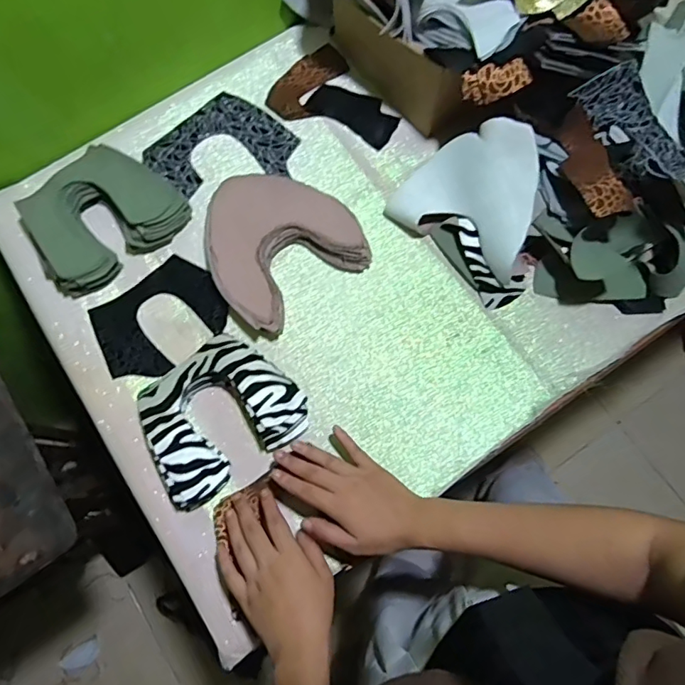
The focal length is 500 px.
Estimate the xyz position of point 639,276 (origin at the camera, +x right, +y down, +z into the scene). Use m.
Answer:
(0.335, -0.075, 0.568)

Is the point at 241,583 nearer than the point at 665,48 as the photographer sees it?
Yes

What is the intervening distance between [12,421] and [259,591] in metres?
0.354

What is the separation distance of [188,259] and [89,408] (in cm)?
20.2

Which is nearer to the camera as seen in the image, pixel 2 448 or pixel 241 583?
pixel 241 583

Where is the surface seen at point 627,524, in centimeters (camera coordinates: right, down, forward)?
(21.2, 13.6, 37.5)

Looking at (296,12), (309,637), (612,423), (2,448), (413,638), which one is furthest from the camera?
(612,423)

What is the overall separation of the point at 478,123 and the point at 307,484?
0.426 metres

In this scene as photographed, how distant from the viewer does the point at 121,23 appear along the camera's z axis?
0.546 metres

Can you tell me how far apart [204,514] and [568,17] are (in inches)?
25.12

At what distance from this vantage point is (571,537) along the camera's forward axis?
0.392 metres

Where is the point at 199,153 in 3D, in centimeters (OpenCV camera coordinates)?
(-18.2, -24.1, 64.1)

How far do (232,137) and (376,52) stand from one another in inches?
8.04

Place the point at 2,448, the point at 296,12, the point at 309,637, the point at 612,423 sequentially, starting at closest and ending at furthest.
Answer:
1. the point at 309,637
2. the point at 2,448
3. the point at 296,12
4. the point at 612,423

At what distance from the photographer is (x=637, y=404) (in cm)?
126.0

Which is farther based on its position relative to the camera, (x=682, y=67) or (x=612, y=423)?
(x=612, y=423)

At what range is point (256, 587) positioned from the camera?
448 mm

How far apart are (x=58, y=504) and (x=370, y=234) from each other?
18.35 inches

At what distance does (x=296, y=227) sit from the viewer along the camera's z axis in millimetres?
587

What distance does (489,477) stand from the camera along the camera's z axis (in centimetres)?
108.6

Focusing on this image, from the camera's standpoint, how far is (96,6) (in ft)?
1.702

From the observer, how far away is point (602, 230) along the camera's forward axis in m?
0.584

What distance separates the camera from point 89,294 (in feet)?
1.930
